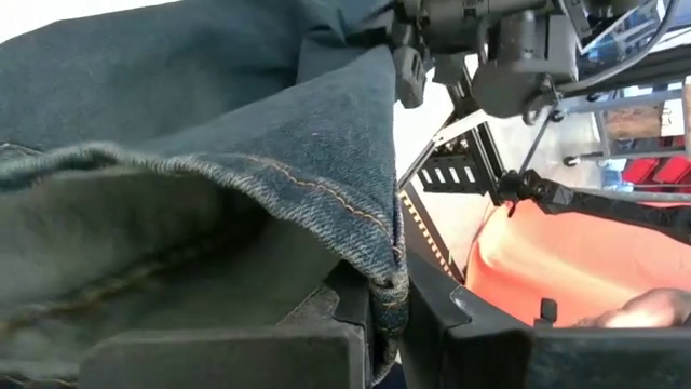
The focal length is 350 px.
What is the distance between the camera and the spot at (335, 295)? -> approximately 70 millimetres
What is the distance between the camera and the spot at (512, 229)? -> approximately 2308 millimetres
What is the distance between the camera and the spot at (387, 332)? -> approximately 84 millimetres
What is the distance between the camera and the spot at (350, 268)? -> approximately 83 millimetres
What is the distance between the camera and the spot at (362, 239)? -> approximately 82 millimetres
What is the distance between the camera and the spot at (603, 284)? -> approximately 1767 millimetres
